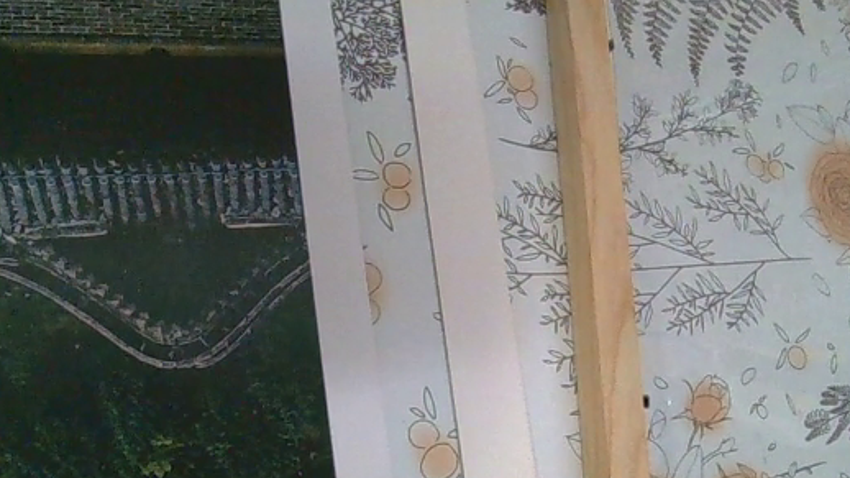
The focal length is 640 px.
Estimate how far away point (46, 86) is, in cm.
17.6
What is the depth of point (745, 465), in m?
0.229
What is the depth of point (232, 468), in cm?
17.6
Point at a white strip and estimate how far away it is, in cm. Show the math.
Position in the image: (360, 457)
Endpoints: (323, 359), (375, 353)
Apparent size = sqrt((375 - 323)**2 + (359 - 353)**2) = 52 px
True size ~ 1.6 cm
Depth = focal length * true size / apparent size = 640 * 1.6 / 52 = 19.7 cm
